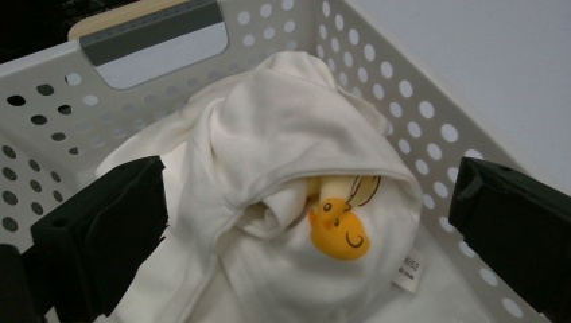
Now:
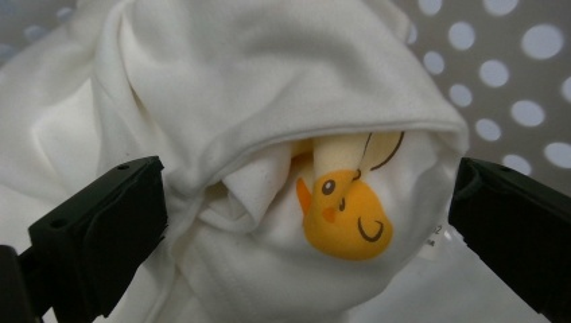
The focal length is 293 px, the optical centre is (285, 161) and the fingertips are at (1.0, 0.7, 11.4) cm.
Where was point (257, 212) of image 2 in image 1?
[281, 220]
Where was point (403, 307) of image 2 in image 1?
out of view
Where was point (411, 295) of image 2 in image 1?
out of view
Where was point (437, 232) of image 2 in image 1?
[414, 268]
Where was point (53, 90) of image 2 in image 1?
[160, 148]
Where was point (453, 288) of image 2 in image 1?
[432, 322]
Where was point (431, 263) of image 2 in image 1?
[414, 298]
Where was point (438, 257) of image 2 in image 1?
[418, 292]
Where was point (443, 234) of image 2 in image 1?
[421, 272]
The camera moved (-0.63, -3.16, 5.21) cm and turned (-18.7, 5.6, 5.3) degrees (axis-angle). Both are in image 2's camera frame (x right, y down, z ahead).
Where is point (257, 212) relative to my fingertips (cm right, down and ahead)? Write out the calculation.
Match in image 1: (281, 220)
Lens distortion: small
With the camera's turn undone = (281, 220) rotated by (18.7, -5.6, -5.3) degrees = (253, 125)
Disparity in y = 125 − 212 = -87 px
Pixels from centre = 125 − 161 = -36 px
Depth = (focal length × move down − pixels from centre × move ahead) / disparity = (293 × (-3.16) − (-36) × 5.21) / (-87) = (-925.88 − (-187.56)) / (-87) = -738.32 / (-87) = 8.5 cm
Right of the camera = (x − centre x) × depth / focal length = (257 − 285) × 8.5 / 293 = -0.8 cm
Down from the camera = (y − centre y) × depth / focal length = (212 − 161) × 8.5 / 293 = 1.5 cm
Offset = (right, down, depth) − fingertips = (-0.8, 1.5, 8.5) − (1.0, 0.7, 11.4) = (-1.8, 0.8, -2.9) cm
Between the fingers? maybe
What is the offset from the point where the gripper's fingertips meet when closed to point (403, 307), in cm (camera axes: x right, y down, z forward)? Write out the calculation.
Match in image 1: out of view, so can't triangulate
Estimated depth ≈ 12.5 cm
Right of the camera = (x − centre x) × depth / focal length = (403 − 285) × 12.5 / 293 = 5.0 cm
Down from the camera = (y − centre y) × depth / focal length = (307 − 161) × 12.5 / 293 = 6.2 cm
Offset = (right, down, depth) − fingertips = (5.0, 6.2, 12.5) − (1.0, 0.7, 11.4) = (4.0, 5.5, 1.1) cm
Between the fingers? no
